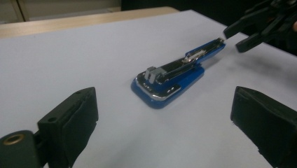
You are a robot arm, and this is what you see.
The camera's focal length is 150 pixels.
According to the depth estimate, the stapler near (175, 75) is 21.6 centimetres from the camera.
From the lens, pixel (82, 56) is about 24.2 centimetres away.
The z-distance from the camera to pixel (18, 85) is 17.9 centimetres.
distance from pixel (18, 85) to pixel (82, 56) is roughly 9.2 centimetres
